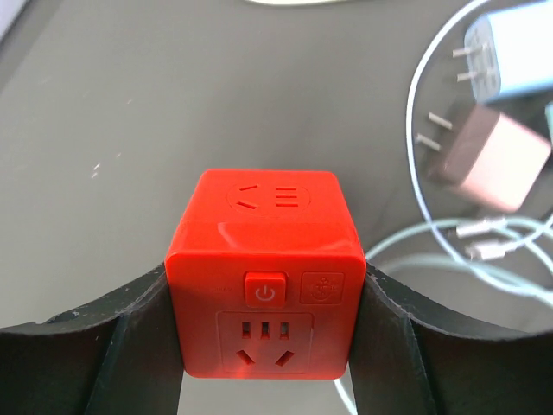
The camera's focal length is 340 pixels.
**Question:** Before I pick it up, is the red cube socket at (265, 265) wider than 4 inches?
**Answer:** no

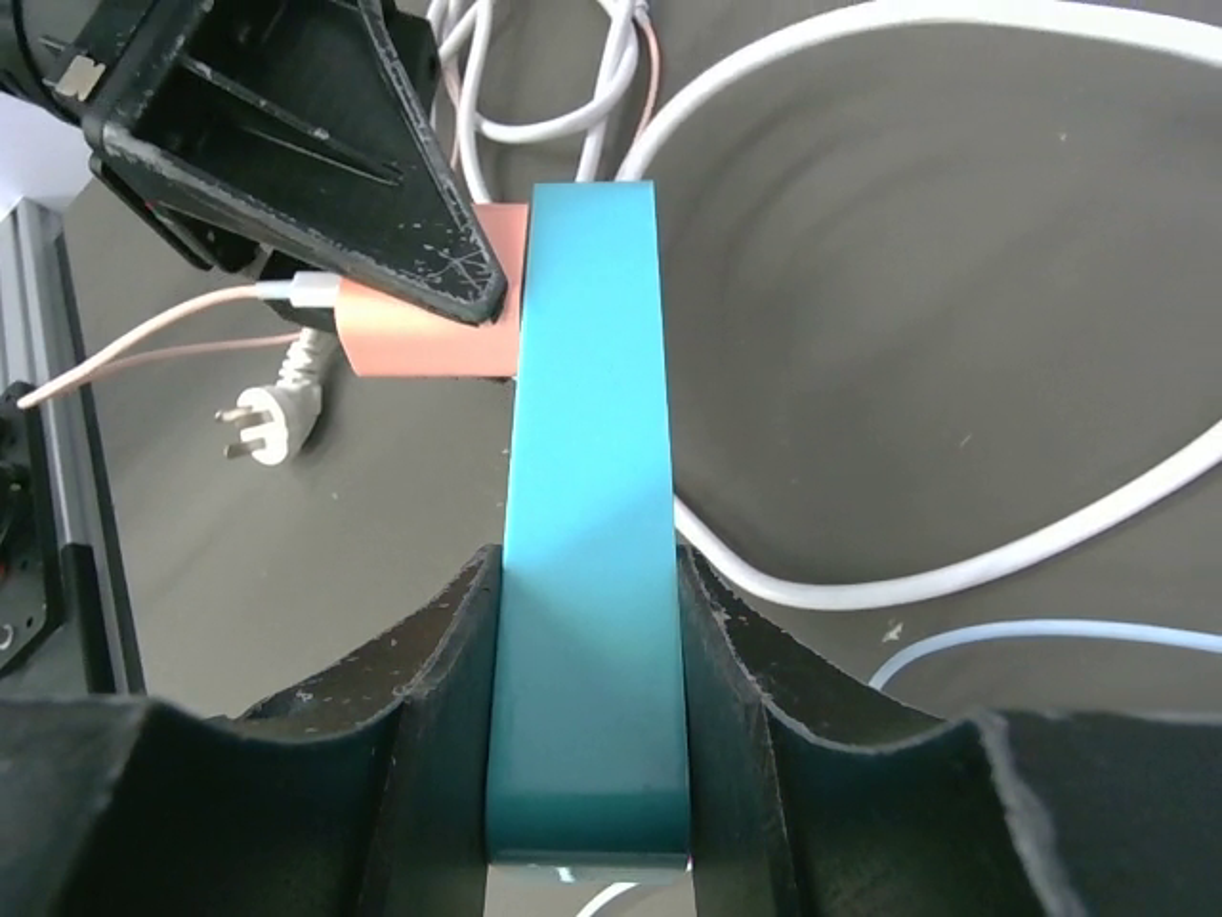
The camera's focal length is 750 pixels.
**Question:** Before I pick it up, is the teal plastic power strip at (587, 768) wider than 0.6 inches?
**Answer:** yes

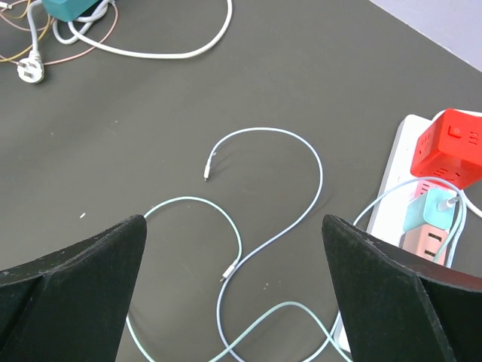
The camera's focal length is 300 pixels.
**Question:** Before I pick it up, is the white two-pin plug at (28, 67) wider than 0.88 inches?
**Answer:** yes

